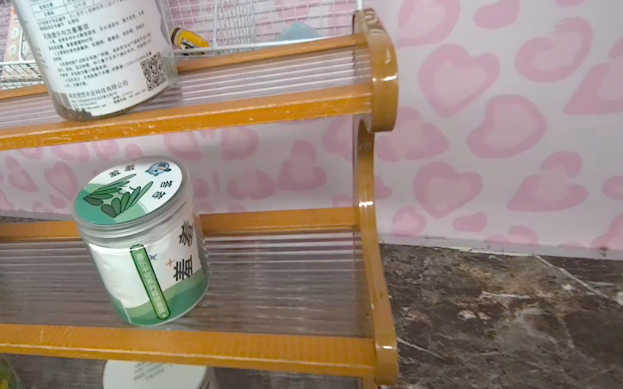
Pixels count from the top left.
Q1. Is the spot at pixel (466, 1) farther from the camera than the spot at pixel (55, 98), or is it the other way around? Answer in JSON.
A1. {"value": "spot at pixel (466, 1)"}

Q2. Could you estimate how far the spot at pixel (161, 15) is from the camera (cm)? Answer in JSON.
A2. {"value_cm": 23.2}

Q3. How far away from the viewer does the spot at pixel (493, 1) sit (cm)? Answer in JSON.
A3. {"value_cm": 47.0}

Q4. Please tell me the depth of the spot at pixel (99, 24) as seen from the camera. (Unit: cm) Answer in JSON.
A4. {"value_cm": 19.6}

